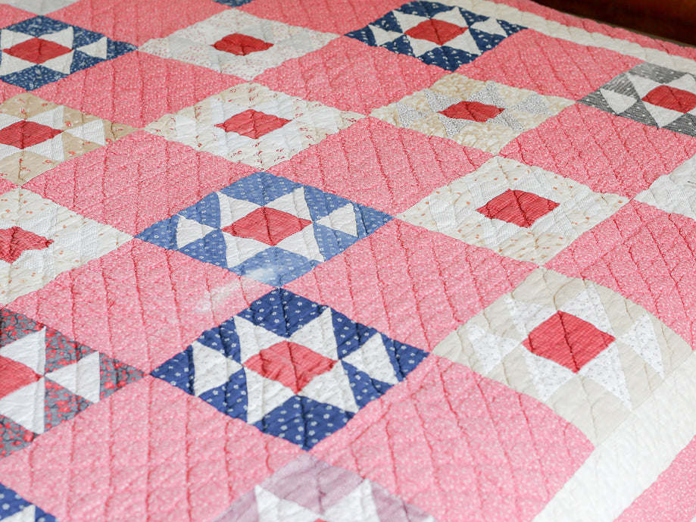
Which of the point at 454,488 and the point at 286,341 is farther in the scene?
the point at 286,341

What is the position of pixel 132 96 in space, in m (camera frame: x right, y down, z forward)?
(-0.33, -0.25, 1.63)

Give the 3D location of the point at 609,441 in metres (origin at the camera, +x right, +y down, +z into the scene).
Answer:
(0.25, 0.17, 0.99)

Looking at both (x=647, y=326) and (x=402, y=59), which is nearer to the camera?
(x=647, y=326)

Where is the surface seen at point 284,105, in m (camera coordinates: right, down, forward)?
(-0.10, -0.23, 1.59)

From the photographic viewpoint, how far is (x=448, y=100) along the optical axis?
1600 millimetres

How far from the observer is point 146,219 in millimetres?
1319

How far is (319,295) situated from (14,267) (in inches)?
14.0

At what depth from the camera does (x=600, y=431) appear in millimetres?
995

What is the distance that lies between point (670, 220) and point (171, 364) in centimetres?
63

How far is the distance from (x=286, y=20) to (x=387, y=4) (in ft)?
0.61

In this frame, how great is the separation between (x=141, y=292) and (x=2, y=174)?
370mm

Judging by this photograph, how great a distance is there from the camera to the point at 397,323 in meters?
1.12

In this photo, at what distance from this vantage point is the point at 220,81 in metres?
1.67

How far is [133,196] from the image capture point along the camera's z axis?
137 cm

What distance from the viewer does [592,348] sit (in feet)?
3.54

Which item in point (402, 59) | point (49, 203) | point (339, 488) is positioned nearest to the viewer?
point (339, 488)

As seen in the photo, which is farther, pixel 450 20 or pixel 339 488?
pixel 450 20

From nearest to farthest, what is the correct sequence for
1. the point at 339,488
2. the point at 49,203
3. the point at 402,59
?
the point at 339,488, the point at 49,203, the point at 402,59

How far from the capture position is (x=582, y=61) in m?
1.69

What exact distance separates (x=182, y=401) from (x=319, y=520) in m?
0.21

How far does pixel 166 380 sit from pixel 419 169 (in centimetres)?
52

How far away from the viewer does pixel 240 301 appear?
116cm
